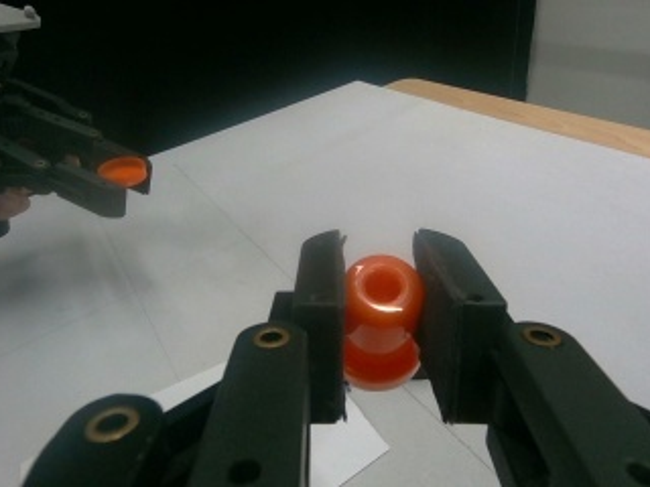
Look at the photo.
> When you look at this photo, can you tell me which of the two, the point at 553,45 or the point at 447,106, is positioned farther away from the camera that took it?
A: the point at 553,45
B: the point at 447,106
A: the point at 553,45
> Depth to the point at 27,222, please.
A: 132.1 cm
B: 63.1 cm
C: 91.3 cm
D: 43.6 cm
D: 43.6 cm
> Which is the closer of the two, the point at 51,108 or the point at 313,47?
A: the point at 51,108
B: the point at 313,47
A: the point at 51,108
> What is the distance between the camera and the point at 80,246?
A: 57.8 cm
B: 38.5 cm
B: 38.5 cm
